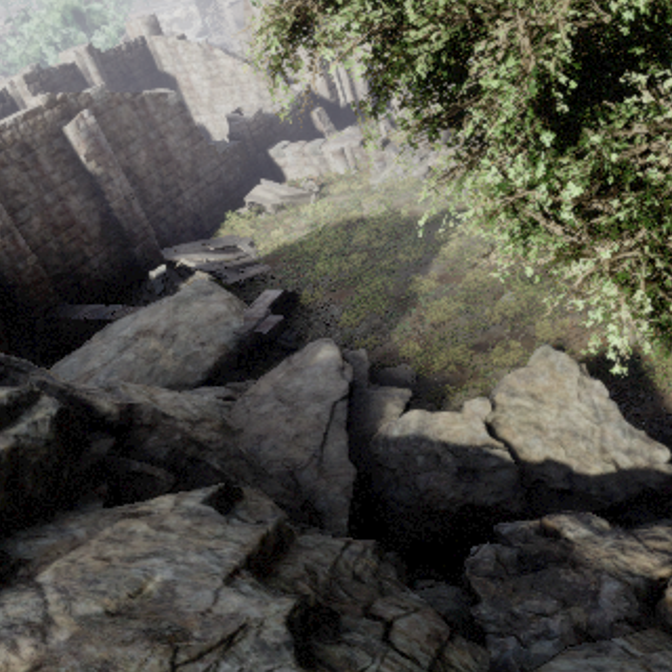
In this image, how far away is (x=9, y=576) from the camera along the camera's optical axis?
22.7 ft

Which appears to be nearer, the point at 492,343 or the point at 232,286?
the point at 492,343

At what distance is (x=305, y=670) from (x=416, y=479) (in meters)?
6.72

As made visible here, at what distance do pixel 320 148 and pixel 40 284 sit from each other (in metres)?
14.2

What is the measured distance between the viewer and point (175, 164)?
102 ft

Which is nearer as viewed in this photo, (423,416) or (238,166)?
(423,416)

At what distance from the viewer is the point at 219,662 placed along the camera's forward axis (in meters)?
4.86

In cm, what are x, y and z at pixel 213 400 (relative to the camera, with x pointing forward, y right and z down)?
(1594, -272, 153)

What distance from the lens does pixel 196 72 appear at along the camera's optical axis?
40.8m

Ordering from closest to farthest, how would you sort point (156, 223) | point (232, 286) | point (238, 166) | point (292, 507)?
point (292, 507), point (232, 286), point (156, 223), point (238, 166)

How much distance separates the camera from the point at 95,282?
28293 millimetres

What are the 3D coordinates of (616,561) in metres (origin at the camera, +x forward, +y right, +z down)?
(6.48, 2.90, 2.33)

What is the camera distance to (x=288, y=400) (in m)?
15.0

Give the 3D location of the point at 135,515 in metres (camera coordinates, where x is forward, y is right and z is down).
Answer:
(7.90, -2.22, 2.07)

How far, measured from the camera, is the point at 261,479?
11.1m

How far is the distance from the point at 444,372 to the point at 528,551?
9.38 meters

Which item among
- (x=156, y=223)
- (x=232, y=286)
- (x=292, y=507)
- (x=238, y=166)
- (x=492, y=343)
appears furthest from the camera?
(x=238, y=166)

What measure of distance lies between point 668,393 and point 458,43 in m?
8.66

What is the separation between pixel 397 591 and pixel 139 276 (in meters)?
25.5

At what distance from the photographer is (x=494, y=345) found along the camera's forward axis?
1656 centimetres

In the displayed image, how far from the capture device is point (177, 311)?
2125 cm

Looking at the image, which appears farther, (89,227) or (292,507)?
(89,227)

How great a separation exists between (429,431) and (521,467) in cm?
190
